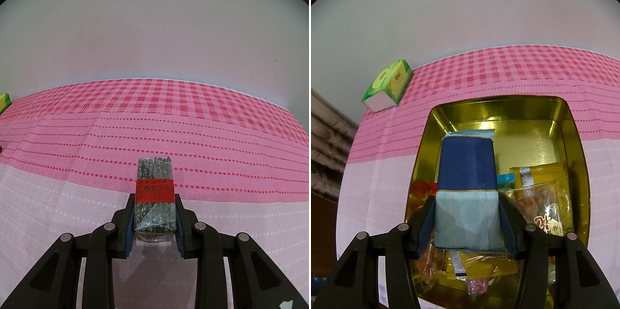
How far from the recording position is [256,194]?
0.419ft

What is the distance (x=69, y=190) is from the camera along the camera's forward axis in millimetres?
131

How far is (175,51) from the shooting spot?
10.77 inches

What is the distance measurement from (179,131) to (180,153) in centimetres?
4.1

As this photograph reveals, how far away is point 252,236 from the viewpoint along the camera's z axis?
9.9 cm

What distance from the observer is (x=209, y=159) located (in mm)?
161

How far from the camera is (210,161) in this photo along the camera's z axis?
15.8 cm

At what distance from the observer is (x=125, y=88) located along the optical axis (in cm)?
29.2

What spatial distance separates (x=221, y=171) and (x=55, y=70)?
49.2 centimetres

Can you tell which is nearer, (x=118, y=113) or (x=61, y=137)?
(x=61, y=137)

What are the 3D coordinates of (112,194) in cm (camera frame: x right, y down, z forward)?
(-4.0, 3.8, 13.1)

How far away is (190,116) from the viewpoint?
8.53 inches

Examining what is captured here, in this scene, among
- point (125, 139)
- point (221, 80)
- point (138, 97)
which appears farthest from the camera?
point (221, 80)

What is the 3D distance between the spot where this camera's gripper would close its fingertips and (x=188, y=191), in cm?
3.4

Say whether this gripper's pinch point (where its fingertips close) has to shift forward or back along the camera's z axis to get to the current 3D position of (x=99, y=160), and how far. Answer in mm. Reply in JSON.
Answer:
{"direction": "forward", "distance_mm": 31}

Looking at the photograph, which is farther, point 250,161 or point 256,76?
point 256,76

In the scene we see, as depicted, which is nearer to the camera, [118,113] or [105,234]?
[105,234]

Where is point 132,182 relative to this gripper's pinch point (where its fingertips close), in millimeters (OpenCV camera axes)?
(-22, -15, 12)

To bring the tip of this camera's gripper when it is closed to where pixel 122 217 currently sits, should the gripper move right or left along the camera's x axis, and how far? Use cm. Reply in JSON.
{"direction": "left", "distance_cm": 2.0}

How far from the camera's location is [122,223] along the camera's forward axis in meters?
0.077

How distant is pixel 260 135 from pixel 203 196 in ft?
0.534

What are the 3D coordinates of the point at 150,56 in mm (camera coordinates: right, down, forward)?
(-9, -232, 291)

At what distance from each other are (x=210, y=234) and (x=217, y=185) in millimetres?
80

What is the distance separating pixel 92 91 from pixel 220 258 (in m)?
0.353

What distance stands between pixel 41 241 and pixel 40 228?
0.046 feet

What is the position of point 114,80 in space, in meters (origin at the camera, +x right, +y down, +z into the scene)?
(-0.103, -0.191, 0.333)

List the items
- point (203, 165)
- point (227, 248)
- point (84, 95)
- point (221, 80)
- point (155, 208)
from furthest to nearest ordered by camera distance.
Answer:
1. point (221, 80)
2. point (84, 95)
3. point (203, 165)
4. point (155, 208)
5. point (227, 248)
